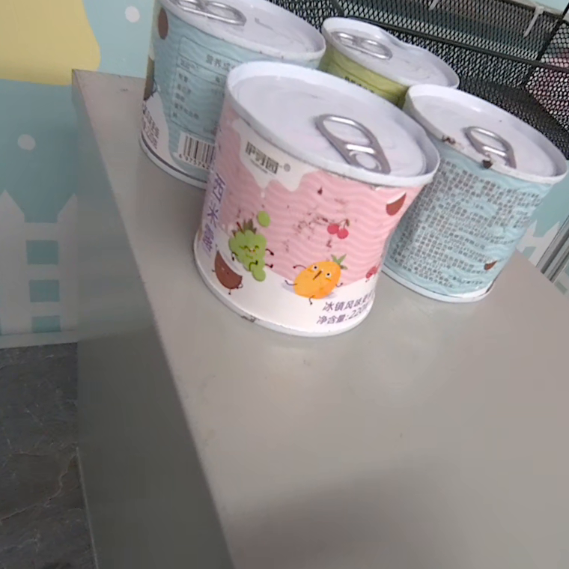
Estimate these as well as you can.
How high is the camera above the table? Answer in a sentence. It's 11.7 cm up.
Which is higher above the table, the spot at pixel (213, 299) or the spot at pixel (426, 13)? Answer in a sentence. It's the spot at pixel (426, 13).
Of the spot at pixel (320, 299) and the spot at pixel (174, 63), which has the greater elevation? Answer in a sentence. The spot at pixel (174, 63) is higher.
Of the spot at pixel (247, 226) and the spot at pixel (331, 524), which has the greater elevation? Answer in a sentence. It's the spot at pixel (247, 226).
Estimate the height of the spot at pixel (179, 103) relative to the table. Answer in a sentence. Its height is 3.2 cm.
